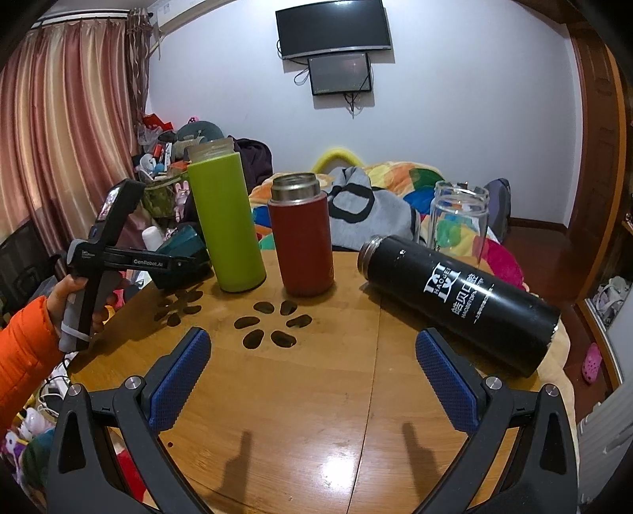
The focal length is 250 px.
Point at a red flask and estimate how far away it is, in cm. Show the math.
Location: (302, 240)
Edge pixels: (273, 238), (330, 231)
Size in pixels = √((330 - 273)² + (238 - 231)²) = 57 px
Actual size ≈ 5.9 cm
Depth = focal length · actual size / size in pixels = 250 · 5.9 / 57 = 25.9 cm
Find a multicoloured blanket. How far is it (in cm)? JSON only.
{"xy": [393, 176], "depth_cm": 85.6}
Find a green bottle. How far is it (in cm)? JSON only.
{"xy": [226, 221], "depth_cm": 25.4}
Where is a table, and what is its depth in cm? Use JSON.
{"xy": [276, 435], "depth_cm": 13.7}
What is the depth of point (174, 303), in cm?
28.7
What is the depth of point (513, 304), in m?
0.135
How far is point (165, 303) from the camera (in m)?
0.289
